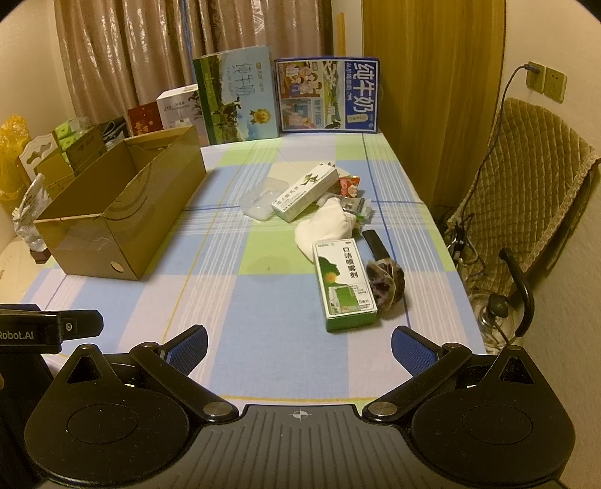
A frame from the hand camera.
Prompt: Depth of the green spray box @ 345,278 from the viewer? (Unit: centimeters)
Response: I'd say 32.4 cm.

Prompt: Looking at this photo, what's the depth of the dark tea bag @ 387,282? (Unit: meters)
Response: 0.297 m from the camera.

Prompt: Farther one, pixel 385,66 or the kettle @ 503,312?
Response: Pixel 385,66 is deeper.

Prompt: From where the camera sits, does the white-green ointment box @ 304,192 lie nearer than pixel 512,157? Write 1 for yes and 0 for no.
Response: 1

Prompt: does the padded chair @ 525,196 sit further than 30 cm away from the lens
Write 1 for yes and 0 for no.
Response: 1

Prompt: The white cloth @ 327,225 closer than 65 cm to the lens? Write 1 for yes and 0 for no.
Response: 1

